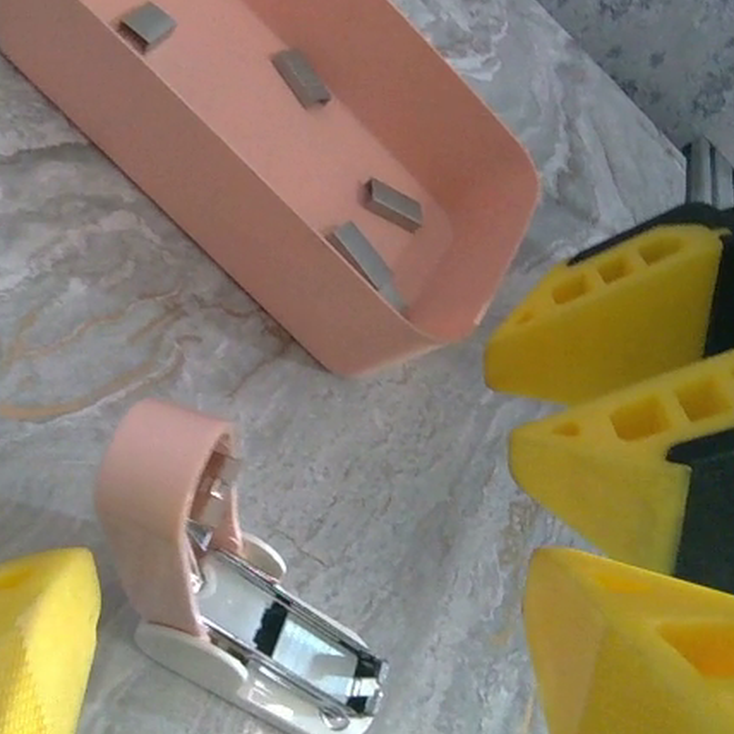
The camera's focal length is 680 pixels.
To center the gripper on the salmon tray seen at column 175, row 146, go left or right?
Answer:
Going by the photo, left.
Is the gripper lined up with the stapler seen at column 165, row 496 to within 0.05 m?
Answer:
Yep
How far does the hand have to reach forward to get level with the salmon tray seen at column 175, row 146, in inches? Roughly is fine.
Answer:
Approximately 5 in.
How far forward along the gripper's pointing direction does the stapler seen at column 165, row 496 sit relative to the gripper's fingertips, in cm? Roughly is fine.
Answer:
Roughly 1 cm ahead of the tips.
